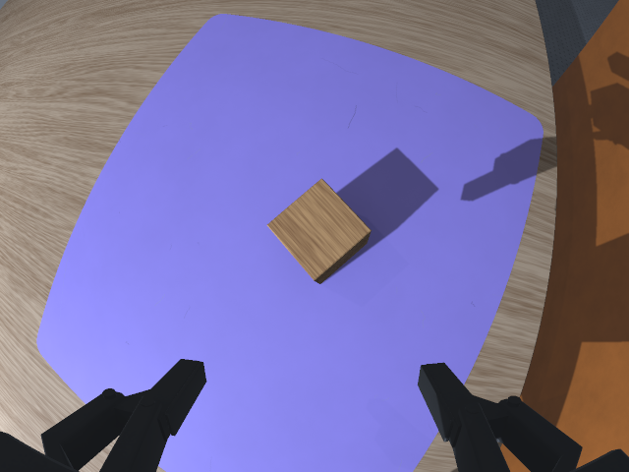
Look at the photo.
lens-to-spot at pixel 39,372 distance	23.8 centimeters
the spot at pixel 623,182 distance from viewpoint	39.5 centimeters
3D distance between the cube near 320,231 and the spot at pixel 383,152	9.9 centimeters
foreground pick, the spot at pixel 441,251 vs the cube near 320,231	the cube near 320,231
